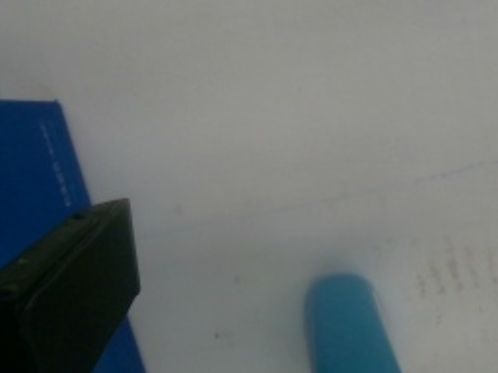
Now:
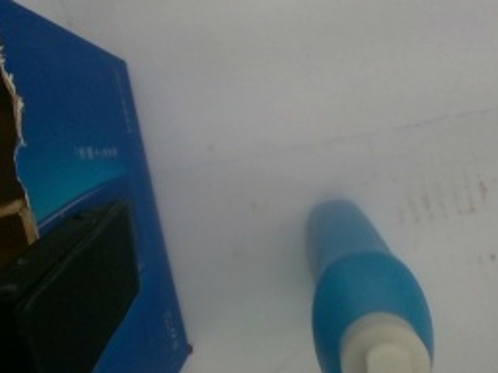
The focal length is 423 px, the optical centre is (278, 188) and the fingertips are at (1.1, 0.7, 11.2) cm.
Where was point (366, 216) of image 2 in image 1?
[378, 289]
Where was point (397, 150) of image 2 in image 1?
[418, 208]
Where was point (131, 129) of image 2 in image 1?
[70, 200]
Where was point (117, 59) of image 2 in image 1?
[45, 104]
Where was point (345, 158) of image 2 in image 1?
[351, 219]
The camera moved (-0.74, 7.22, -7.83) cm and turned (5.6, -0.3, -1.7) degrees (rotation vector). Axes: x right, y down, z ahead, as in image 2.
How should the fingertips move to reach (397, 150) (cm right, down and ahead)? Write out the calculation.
Match in image 1: (418, 208)
Lens distortion: small
Without the rotation = (418, 208) rotated by (-5.6, 0.3, 1.7) degrees = (421, 254)
Disparity in y = 254 − 150 = 104 px
Pixels from centre = 254 − 188 = 66 px
Depth = (focal length × move down − pixels from centre × move ahead) / disparity = (423 × 7.22 − 66 × (-7.83)) / 104 = (3054.06 − (-516.78)) / 104 = 3570.84 / 104 = 34.3 cm
Right of the camera = (x − centre x) × depth / focal length = (397 − 278) × 34.3 / 423 = 9.6 cm
Down from the camera = (y − centre y) × depth / focal length = (150 − 188) × 34.3 / 423 = -3.1 cm
Offset = (right, down, depth) − fingertips = (9.6, -3.1, 34.3) − (1.1, 0.7, 11.2) = (8.5, -3.8, 23.1) cm
Would closing now pinch that exact spot? no
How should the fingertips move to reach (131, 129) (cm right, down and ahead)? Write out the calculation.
Match in image 1: (70, 200)
Lens distortion: small
Without the rotation = (70, 200) rotated by (-5.6, 0.3, 1.7) degrees = (70, 235)
Disparity in y = 235 − 129 = 106 px
Pixels from centre = 235 − 188 = 47 px
Depth = (focal length × move down − pixels from centre × move ahead) / disparity = (423 × 7.22 − 47 × (-7.83)) / 106 = (3054.06 − (-368.01)) / 106 = 3422.07 / 106 = 32.3 cm
Right of the camera = (x − centre x) × depth / focal length = (131 − 278) × 32.3 / 423 = -11.2 cm
Down from the camera = (y − centre y) × depth / focal length = (129 − 188) × 32.3 / 423 = -4.5 cm
Offset = (right, down, depth) − fingertips = (-11.2, -4.5, 32.3) − (1.1, 0.7, 11.2) = (-12.3, -5.2, 21.1) cm
Would closing now pinch that exact spot? no
